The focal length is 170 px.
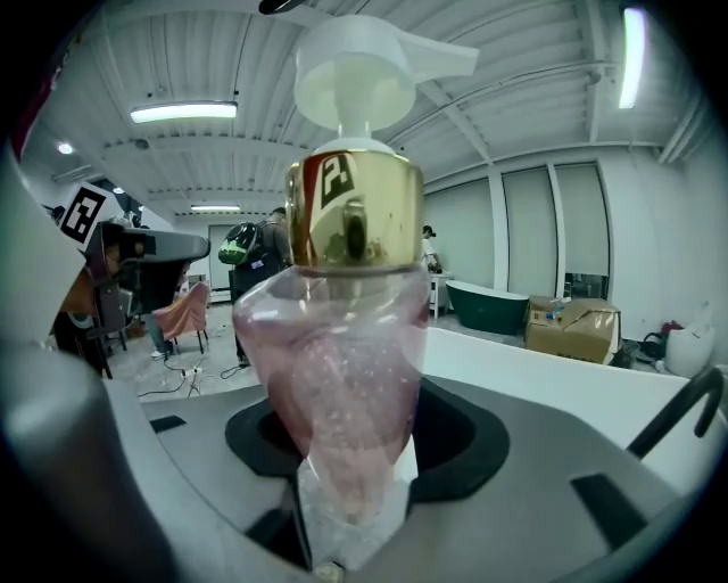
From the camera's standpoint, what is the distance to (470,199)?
296.8cm

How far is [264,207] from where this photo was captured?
4682 mm

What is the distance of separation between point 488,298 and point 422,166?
295.4 cm

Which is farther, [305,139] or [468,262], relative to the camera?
[468,262]

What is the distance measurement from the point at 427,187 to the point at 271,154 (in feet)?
11.06

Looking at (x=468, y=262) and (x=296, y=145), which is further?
(x=468, y=262)

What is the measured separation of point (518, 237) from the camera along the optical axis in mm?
2356

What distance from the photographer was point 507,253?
249.2 centimetres

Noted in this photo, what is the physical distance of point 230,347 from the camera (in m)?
1.88

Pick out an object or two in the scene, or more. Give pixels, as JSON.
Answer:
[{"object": "gold collar", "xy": [353, 216]}, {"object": "bottle", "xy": [341, 387]}]

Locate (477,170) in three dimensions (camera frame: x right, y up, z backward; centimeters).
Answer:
(219.5, 234.8, -264.1)

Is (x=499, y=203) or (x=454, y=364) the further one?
(x=499, y=203)

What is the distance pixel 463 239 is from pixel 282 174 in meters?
4.16

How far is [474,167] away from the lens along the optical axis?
2.67 m

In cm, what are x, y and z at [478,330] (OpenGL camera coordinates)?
(177.4, -65.3, -239.7)

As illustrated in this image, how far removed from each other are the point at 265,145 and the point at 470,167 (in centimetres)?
376.4

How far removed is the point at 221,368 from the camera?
4.618 ft

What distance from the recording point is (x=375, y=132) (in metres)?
2.14
